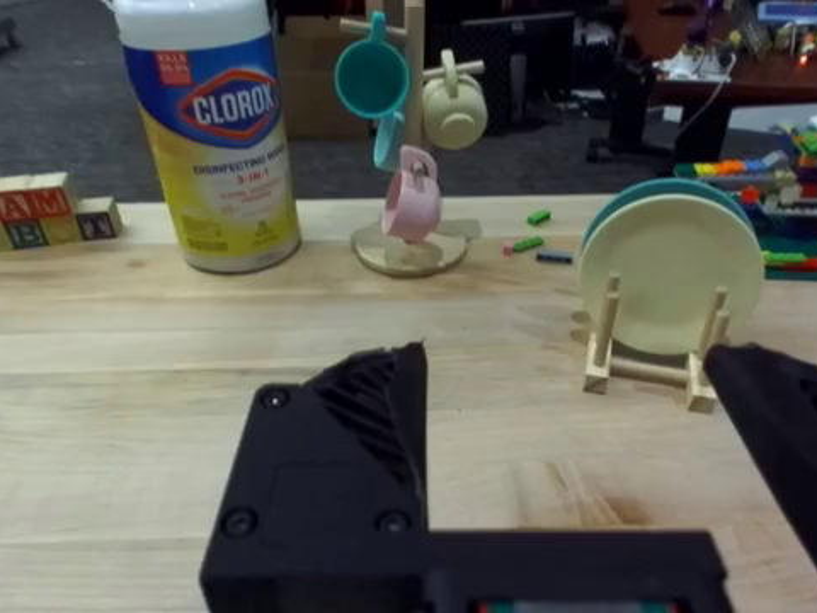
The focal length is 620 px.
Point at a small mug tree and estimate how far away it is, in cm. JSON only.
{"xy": [414, 140], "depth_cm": 50.6}
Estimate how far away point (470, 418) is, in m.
0.404
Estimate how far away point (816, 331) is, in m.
0.472
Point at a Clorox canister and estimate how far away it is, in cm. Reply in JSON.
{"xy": [208, 131], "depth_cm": 47.1}
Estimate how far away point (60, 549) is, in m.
0.330
